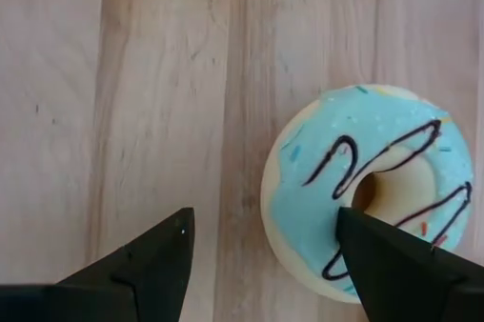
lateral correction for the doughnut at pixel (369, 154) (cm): right: 3
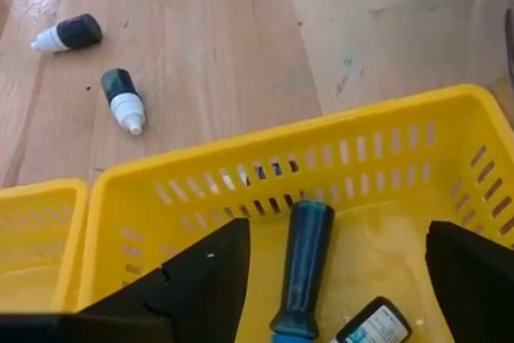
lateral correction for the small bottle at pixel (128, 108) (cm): left: 11
